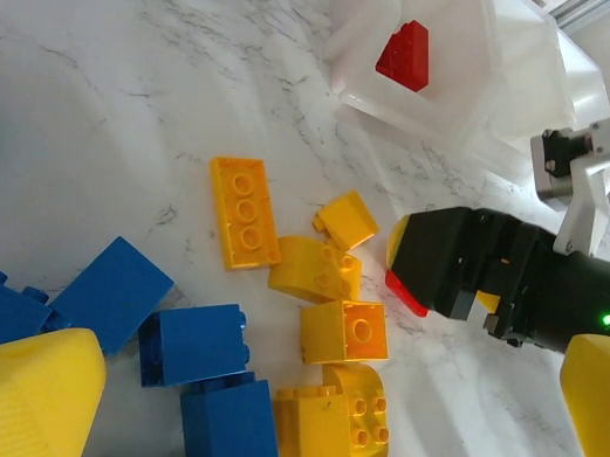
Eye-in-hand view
<question>Find: distance between gripper tips and the yellow lego near column 239, row 179. Report lengths in cm. Roughly is fine.</question>
<answer>19 centimetres.</answer>
<question>My fingers vs the yellow brick near column 314, row 272: how far apart, left to right (cm)? Roughly is fine.</question>
<answer>Left: 1 centimetre.</answer>
<question>In the left-right direction, how far is the red lego near column 403, row 62 from the fingers (cm)? Roughly is fine.</question>
<answer>Right: 6 centimetres.</answer>
<question>If the gripper moves 50 centimetres in the direction it points, is it still short of the red lego near column 403, row 62, or not? Reply YES or NO.</question>
<answer>NO.</answer>
<question>How far does the arm still need to advance before the fingertips are even with the yellow brick near column 314, row 272 (cm)? Roughly is fine.</question>
<answer>15 centimetres.</answer>
